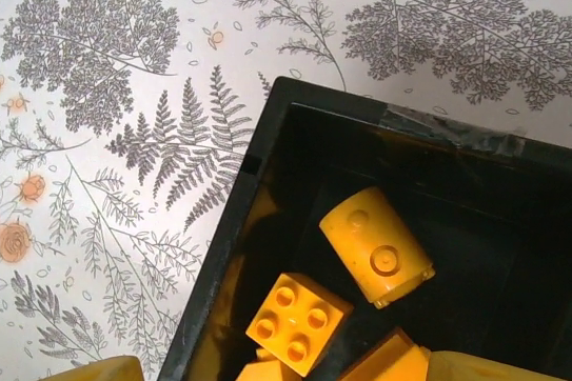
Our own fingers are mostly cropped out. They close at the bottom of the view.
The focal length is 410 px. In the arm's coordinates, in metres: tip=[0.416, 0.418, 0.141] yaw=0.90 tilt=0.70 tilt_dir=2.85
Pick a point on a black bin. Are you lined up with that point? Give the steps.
Black bin: pixel (216, 281)
Where the gripper would land if lowered straight down: (353, 332)
Offset right in the image ≈ -0.037 m
Offset up in the image ≈ 0.023 m
Image right, in the arm's axes = (cos(yaw), sin(yaw)) = (cos(0.90), sin(0.90)) = (0.622, 0.783)
Image up, in the arm's axes = (-sin(yaw), cos(yaw)) = (-0.783, 0.622)
Move = offset right × image right + offset up × image up = -0.037 × (0.622, 0.783) + 0.023 × (-0.783, 0.622) = (-0.041, -0.015) m
New position = tip + move = (0.416, 0.418) + (-0.041, -0.015) = (0.375, 0.403) m
Length of the move = √((-0.041)² + (-0.015)²) = 0.044 m
Lined up (within 0.02 m)? 0.044 ≥ 0.02, so no
